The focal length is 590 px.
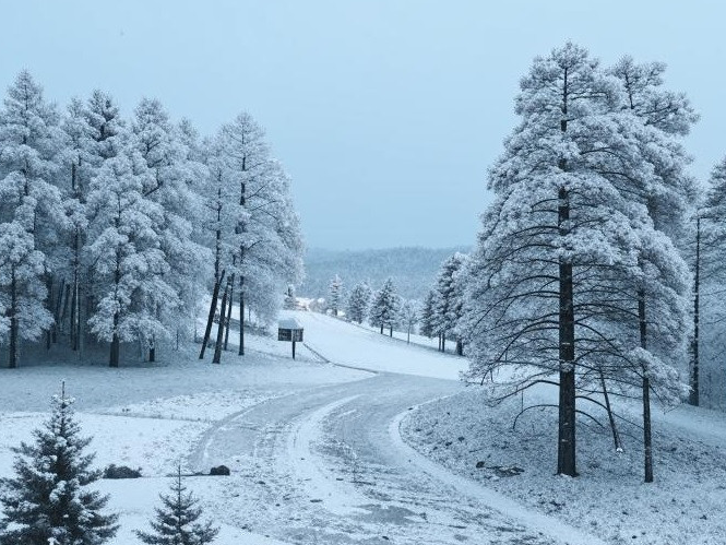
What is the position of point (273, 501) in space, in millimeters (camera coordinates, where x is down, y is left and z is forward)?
(5519, 2161, 14102)

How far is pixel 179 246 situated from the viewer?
105 ft

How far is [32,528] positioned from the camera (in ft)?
25.5

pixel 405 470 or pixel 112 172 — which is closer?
pixel 405 470

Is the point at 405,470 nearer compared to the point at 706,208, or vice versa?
the point at 405,470

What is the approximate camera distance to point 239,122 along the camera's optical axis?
35.3 metres

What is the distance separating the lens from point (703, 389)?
38956 millimetres

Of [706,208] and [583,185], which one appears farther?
[706,208]

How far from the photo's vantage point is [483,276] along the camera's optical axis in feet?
57.8

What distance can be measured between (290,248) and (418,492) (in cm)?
2451

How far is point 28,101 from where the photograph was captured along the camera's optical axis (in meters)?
29.6

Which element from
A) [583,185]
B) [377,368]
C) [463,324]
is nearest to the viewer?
[583,185]

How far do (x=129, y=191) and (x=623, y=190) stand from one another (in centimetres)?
2372

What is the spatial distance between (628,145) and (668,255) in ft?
9.79

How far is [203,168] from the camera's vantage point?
33.5m

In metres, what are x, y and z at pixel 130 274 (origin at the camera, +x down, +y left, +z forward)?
(0.11, 11.88, 29.60)

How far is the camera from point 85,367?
3049cm

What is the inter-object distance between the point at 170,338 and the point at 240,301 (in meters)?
5.13

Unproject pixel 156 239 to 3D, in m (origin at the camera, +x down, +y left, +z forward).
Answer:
(-1.73, 10.94, 30.74)

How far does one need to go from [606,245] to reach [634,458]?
7459 mm

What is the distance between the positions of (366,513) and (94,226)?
23.5 m

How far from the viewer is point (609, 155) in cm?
1604

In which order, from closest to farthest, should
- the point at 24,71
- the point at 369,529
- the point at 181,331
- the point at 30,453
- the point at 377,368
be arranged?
the point at 30,453
the point at 369,529
the point at 24,71
the point at 181,331
the point at 377,368
